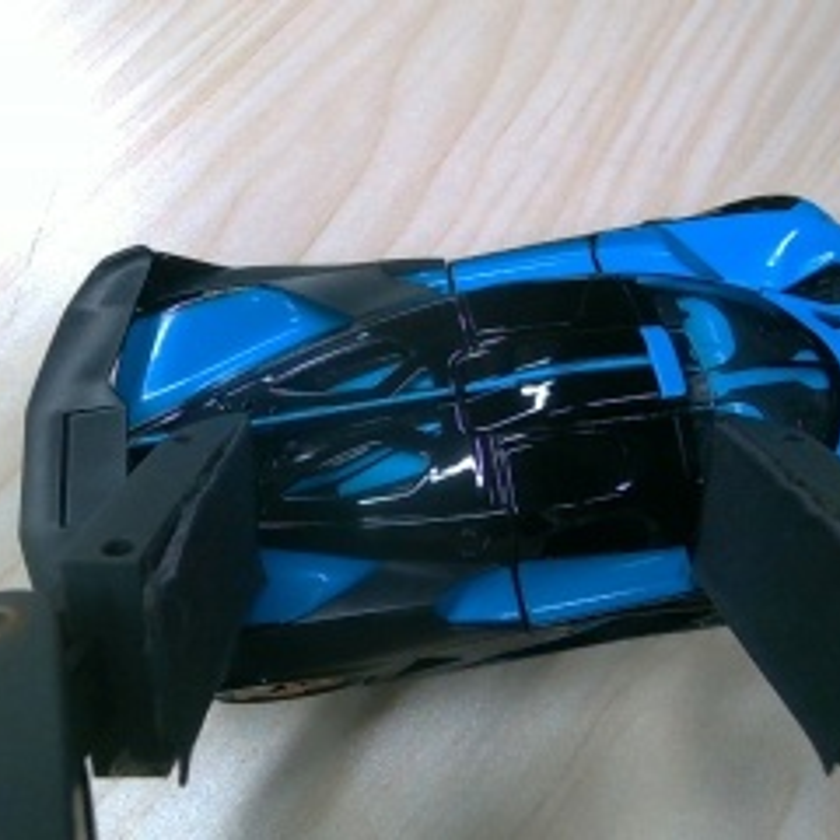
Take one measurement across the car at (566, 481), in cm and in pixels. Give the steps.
Actual span ≈ 6.2 cm
Edge pixels: (537, 246), (587, 642)
Apparent span = √((587 − 537)² + (642 − 246)²) = 399 px
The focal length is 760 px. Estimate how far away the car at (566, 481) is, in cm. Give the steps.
Distance from the camera = focal length × actual span / apparent span = 760 × 6.2 / 399 = 11.8 cm
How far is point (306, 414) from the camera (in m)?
0.099
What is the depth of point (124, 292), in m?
0.100
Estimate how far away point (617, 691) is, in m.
0.121
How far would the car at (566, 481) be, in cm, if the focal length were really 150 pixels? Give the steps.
Distance from the camera = focal length × actual span / apparent span = 150 × 6.2 / 399 = 2.3 cm
